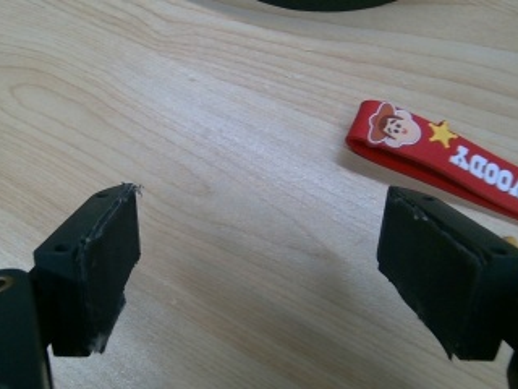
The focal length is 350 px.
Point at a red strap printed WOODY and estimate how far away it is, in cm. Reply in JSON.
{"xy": [410, 143], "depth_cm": 11.9}
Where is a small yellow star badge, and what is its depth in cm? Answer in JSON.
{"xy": [442, 135], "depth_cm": 12.1}
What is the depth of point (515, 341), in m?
0.064
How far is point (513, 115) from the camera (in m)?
0.136
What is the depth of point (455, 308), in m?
0.070
